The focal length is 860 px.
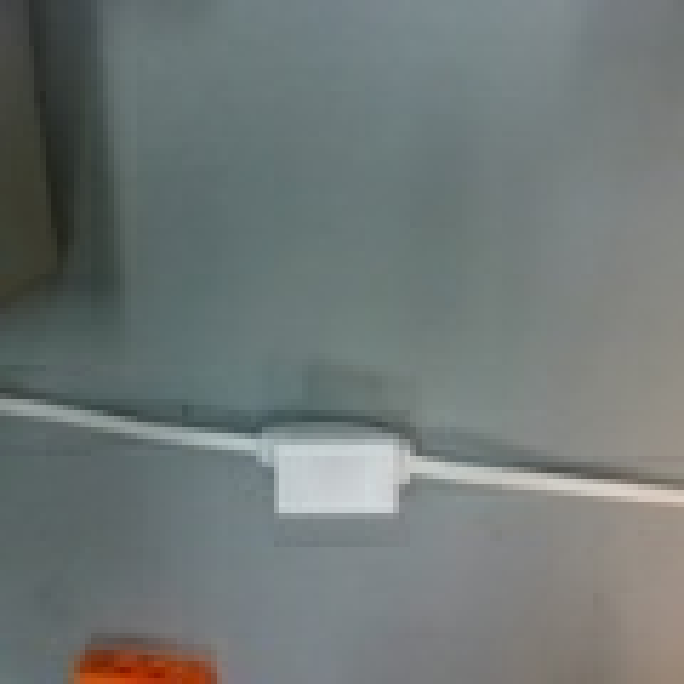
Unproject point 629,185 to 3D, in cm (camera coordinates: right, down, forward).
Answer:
(8.5, -6.0, 28.4)

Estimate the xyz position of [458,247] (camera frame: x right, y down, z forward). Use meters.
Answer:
(0.031, -0.042, 0.299)

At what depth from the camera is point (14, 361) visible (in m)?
0.340

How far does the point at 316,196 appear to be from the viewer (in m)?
0.299

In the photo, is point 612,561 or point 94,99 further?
point 612,561

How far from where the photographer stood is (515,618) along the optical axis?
13.78 inches

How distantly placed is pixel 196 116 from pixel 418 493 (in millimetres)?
161

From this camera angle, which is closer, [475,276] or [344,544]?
[475,276]

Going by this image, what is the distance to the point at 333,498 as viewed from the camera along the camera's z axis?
0.313 metres

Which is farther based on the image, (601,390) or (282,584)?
(282,584)

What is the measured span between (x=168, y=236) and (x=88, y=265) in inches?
1.32

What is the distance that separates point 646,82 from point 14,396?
0.847 ft

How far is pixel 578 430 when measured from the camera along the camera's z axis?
316 mm

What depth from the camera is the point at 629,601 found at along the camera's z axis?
339 mm

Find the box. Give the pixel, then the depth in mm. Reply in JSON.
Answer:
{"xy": [339, 470], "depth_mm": 309}

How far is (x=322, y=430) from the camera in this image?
0.319 metres

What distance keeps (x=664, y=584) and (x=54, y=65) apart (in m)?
0.288

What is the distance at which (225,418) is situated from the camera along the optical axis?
336mm
